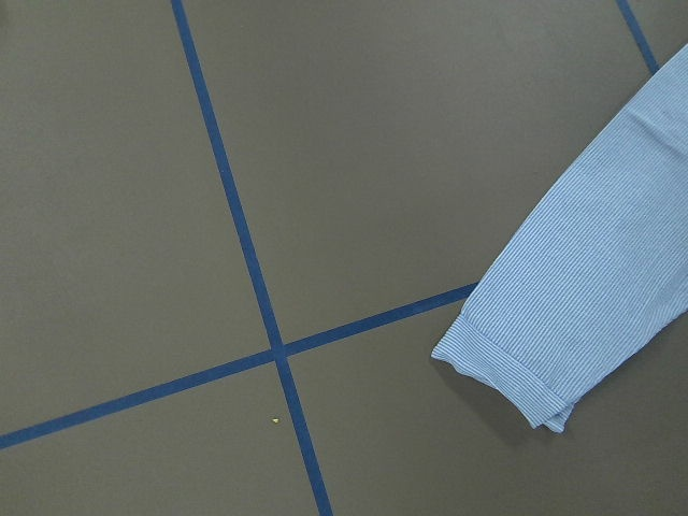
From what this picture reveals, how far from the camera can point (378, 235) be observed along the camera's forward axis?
424 millimetres

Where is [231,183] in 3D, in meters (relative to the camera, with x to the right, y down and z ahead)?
(-0.097, -0.067, 0.431)

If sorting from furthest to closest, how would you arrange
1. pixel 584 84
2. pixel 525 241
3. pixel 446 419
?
pixel 584 84 → pixel 525 241 → pixel 446 419

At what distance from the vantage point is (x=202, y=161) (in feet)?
1.42

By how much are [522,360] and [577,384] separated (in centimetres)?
4.7

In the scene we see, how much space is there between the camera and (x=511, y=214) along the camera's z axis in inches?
16.90

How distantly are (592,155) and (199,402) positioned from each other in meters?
0.39

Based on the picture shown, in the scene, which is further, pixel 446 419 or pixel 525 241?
pixel 525 241

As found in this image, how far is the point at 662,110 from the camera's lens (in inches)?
17.46

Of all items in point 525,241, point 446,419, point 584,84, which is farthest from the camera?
point 584,84

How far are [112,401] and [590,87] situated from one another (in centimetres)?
49.1

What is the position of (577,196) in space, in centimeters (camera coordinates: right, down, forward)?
(20.0, -5.5, 42.8)

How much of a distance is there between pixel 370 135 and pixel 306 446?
10.46 inches

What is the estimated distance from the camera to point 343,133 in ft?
1.45

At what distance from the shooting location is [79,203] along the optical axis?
0.43 metres

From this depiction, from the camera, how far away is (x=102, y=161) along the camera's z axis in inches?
17.03

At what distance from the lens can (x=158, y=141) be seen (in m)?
0.44

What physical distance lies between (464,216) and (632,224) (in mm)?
140

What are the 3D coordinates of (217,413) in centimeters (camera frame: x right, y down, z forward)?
(-10.1, 12.1, 39.6)

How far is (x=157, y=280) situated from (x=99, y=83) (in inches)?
7.43

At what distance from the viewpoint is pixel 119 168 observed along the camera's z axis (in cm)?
43.2

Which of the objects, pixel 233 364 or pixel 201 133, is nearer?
pixel 233 364
